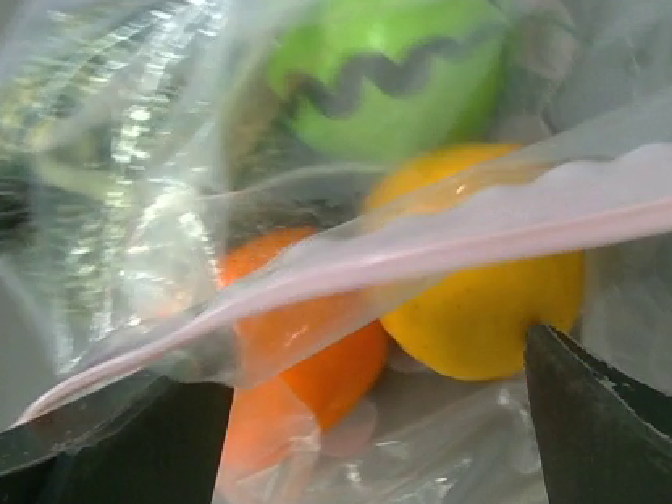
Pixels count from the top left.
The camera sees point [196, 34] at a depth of 187 millimeters.
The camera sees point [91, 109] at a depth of 194 millimeters.
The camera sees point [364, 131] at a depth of 180 millimeters.
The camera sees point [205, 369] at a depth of 126 millimeters.
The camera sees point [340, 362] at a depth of 178 millimeters.
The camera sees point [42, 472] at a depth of 72 millimeters.
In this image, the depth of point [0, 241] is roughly 193 millimeters.
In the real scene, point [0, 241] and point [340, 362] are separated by 105 millimeters, point to point.
